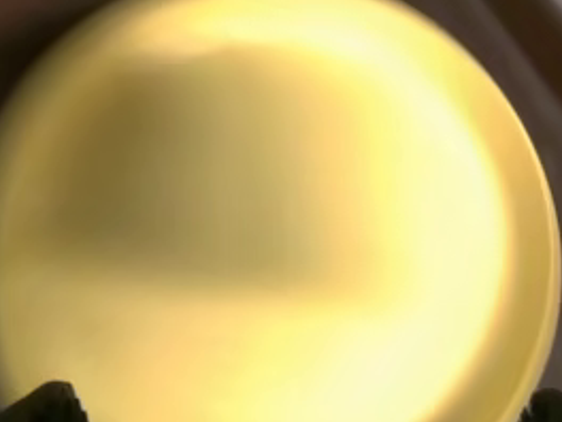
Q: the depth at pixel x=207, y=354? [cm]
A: 23.1 cm
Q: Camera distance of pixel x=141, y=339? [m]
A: 0.230 m
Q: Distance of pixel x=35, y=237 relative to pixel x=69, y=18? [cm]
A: 8.5 cm
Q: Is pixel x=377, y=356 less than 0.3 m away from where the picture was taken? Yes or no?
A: yes
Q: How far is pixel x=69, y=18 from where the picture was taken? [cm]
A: 25.9 cm
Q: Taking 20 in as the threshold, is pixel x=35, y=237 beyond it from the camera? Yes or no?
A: no
